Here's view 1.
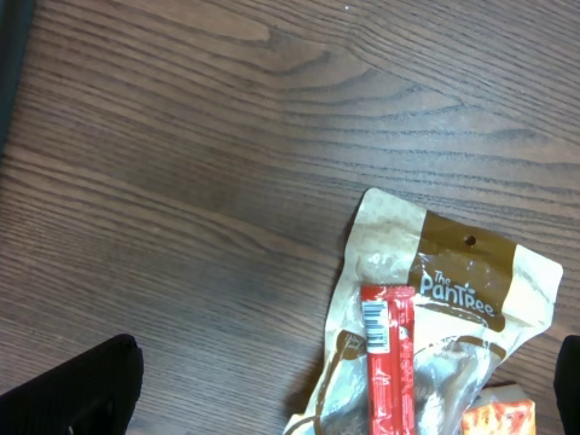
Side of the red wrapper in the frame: right.
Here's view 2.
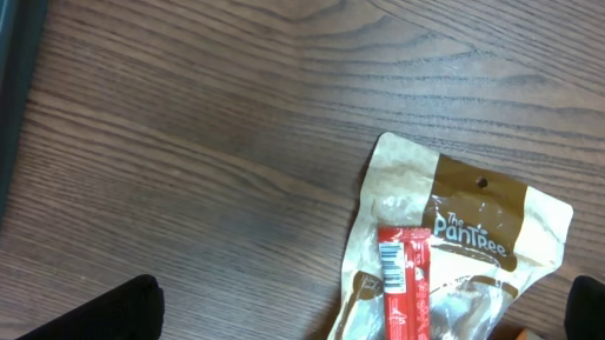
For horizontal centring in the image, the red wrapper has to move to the left.
